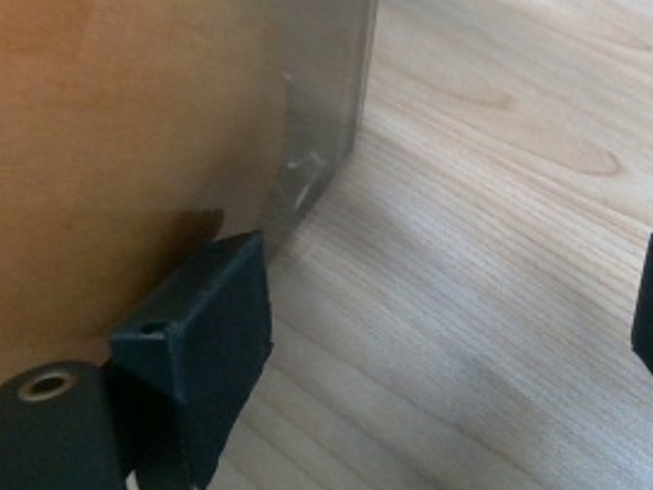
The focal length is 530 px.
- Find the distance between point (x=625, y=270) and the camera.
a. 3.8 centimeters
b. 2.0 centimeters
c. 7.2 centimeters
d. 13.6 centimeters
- d.
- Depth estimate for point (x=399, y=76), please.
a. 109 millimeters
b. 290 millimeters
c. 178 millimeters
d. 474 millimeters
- c.
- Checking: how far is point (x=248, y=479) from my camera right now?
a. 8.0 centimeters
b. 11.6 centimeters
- b.
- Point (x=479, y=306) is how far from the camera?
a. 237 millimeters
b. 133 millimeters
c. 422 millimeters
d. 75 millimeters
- b.
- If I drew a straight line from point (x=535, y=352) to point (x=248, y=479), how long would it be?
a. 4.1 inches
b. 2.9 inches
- b.
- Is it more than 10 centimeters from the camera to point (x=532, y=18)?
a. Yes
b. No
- a.
